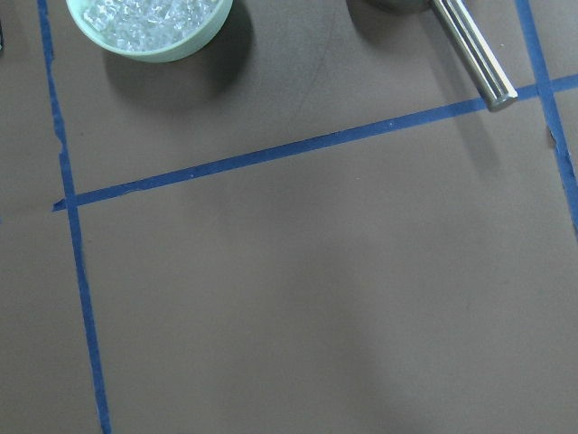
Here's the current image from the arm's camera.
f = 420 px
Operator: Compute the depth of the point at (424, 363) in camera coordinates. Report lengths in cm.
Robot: 32.0
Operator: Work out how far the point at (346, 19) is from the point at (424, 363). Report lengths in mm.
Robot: 281
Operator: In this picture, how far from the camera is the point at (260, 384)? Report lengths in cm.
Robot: 33.7
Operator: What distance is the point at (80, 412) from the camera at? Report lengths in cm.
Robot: 35.8
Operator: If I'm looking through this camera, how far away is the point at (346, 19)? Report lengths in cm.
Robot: 34.2
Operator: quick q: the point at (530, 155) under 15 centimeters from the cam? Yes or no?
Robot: No
